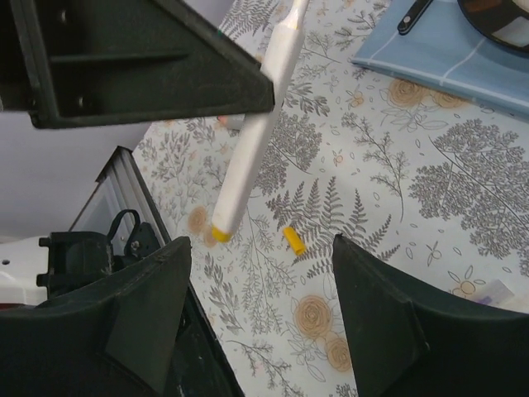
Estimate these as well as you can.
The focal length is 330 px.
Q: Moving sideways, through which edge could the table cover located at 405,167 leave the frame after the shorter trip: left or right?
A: right
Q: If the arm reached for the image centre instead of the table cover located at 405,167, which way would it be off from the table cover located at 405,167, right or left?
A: left
